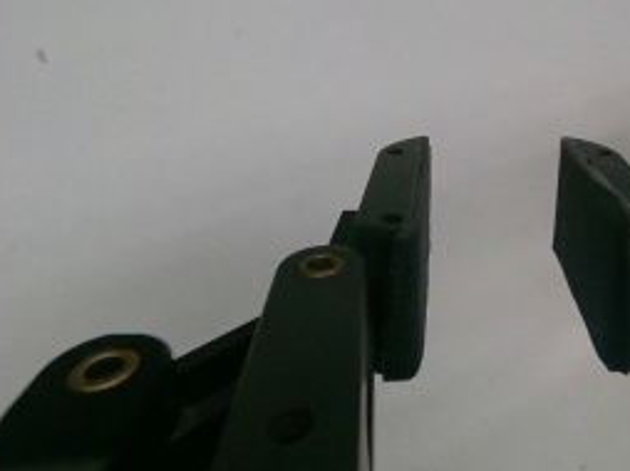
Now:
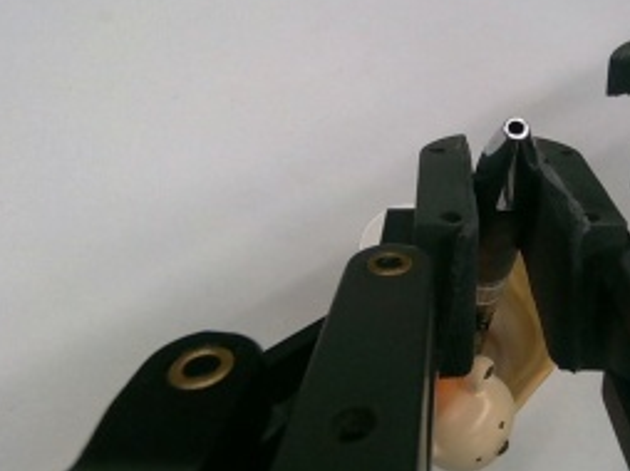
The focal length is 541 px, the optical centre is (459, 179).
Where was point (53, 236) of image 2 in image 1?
[398, 43]
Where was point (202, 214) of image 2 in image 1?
[518, 56]
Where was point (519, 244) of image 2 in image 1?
moved
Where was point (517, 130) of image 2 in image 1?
moved
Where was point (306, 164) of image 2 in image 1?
[604, 37]
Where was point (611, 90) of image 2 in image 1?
moved
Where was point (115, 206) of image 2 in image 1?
[447, 31]
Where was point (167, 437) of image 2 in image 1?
on the gripper
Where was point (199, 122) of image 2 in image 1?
out of view
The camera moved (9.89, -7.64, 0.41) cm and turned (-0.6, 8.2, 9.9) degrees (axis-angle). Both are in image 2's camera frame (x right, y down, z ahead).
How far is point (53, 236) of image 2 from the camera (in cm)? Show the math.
Same point in image 1: (398, 43)
Lens distortion: small
Without the rotation = (398, 43) rotated by (0.6, -8.2, -9.9) degrees = (294, 53)
Disparity in x = 294 - 53 = 241 px
Pixels from centre = 294 - 459 = -165 px
Depth = (focal length · move right - pixels from centre · move ahead) / disparity = (541 · 9.89 - (-165) · 0.41) / 241 = (5350.49 - (-67.65)) / 241 = 5418.14 / 241 = 22.5 cm
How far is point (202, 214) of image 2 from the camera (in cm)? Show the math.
Same point in image 1: (518, 56)
Lens distortion: small
Without the rotation = (518, 56) rotated by (0.6, -8.2, -9.9) degrees = (418, 49)
Disparity in x = 418 - 202 = 216 px
Pixels from centre = 418 - 459 = -41 px
Depth = (focal length · move right - pixels from centre · move ahead) / disparity = (541 · 9.89 - (-41) · 0.41) / 216 = (5350.49 - (-16.81)) / 216 = 5367.3 / 216 = 24.8 cm
